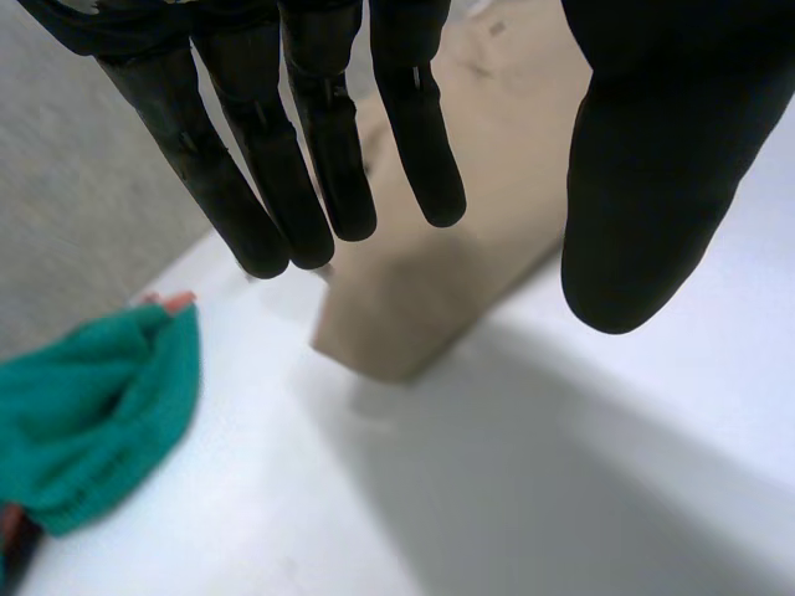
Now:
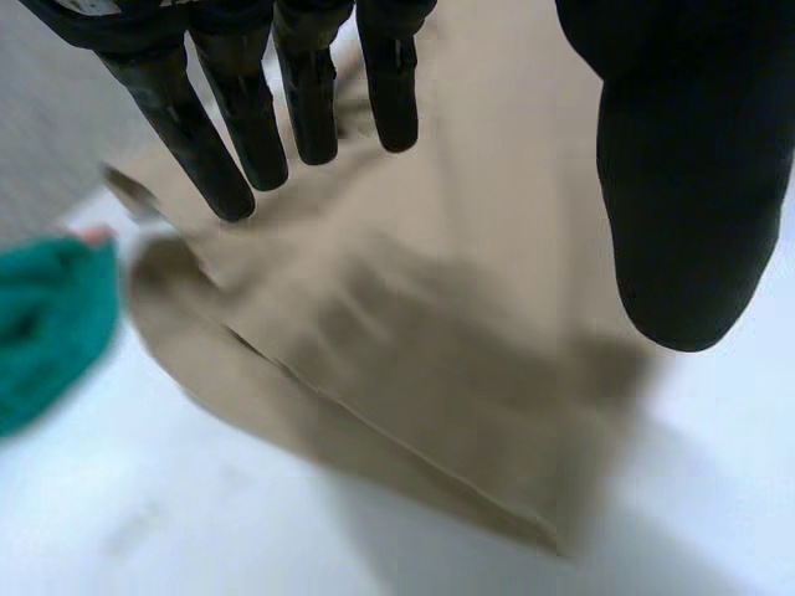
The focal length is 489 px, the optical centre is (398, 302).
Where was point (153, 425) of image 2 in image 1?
[225, 532]
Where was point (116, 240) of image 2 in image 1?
[197, 302]
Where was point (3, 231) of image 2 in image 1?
[100, 297]
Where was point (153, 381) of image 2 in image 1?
[226, 476]
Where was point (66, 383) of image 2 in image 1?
[141, 468]
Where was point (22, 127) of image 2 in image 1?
[119, 199]
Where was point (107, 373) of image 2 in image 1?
[181, 461]
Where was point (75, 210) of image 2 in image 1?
[162, 275]
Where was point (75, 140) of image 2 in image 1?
[164, 208]
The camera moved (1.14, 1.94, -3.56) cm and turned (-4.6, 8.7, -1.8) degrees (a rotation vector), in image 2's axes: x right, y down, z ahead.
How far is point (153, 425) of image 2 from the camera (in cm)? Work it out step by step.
In image 1: (225, 532)
Lens distortion: small
Without the rotation = (225, 532) rotated by (4.6, -8.7, 1.8) degrees = (137, 493)
Shift in y = 493 - 425 = 68 px
Pixels from centre = 493 - 302 = 191 px
Depth = (focal length · move down - pixels from centre · move ahead) / shift = (489 · 1.94 - 191 · (-3.56)) / 68 = (948.66 - (-679.96)) / 68 = 1628.62 / 68 = 24.0 cm
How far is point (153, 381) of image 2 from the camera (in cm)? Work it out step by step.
In image 1: (226, 476)
Lens distortion: small
Without the rotation = (226, 476) rotated by (4.6, -8.7, 1.8) degrees = (138, 436)
Shift in y = 436 - 381 = 55 px
Pixels from centre = 436 - 302 = 134 px
Depth = (focal length · move down - pixels from centre · move ahead) / shift = (489 · 1.94 - 134 · (-3.56)) / 55 = (948.66 - (-477.04)) / 55 = 1425.7 / 55 = 25.9 cm
